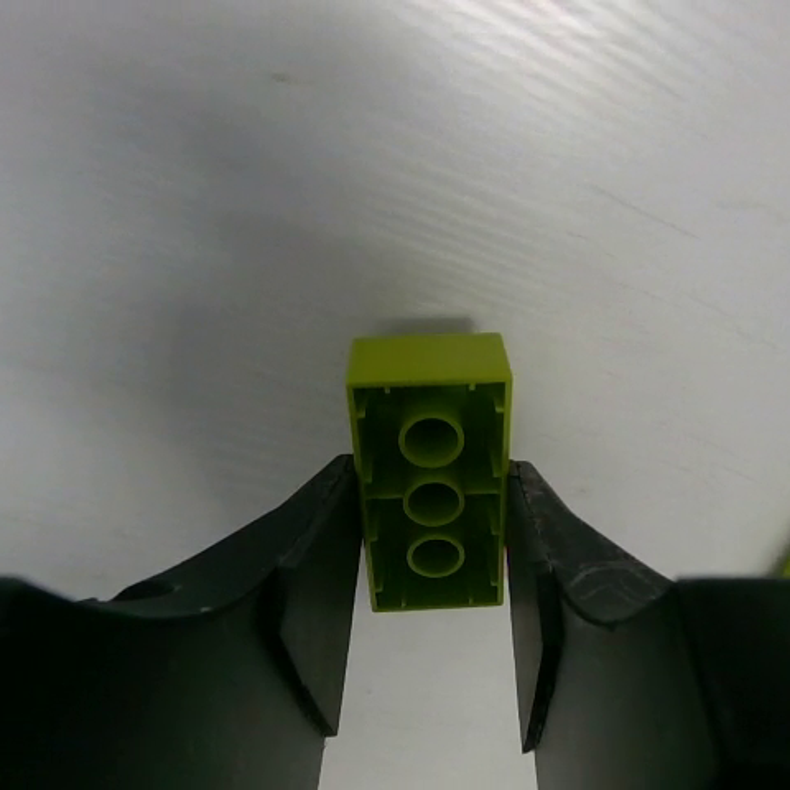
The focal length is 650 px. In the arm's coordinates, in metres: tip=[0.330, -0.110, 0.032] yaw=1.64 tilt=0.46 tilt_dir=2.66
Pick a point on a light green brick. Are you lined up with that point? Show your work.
Light green brick: pixel (430, 395)
Where the gripper would land: (435, 473)
Error right in the picture ≈ -0.002 m
Error up in the picture ≈ 0.025 m
Picture right, in the arm's axes = (cos(yaw), sin(yaw)) = (cos(1.64), sin(1.64)) = (-0.069, 0.998)
Picture up, in the arm's axes = (-sin(yaw), cos(yaw)) = (-0.998, -0.069)
Move = error right * picture right + error up * picture up = -0.002 * (-0.069, 0.998) + 0.025 * (-0.998, -0.069) = (-0.025, -0.004) m
Goal = tip + move = (0.330, -0.110) + (-0.025, -0.004) = (0.305, -0.114) m
Length of the move = sqrt((-0.025)^2 + (-0.004)^2) = 0.025 m
Lined up (within 0.02 m)? 0.025 >= 0.02, so no
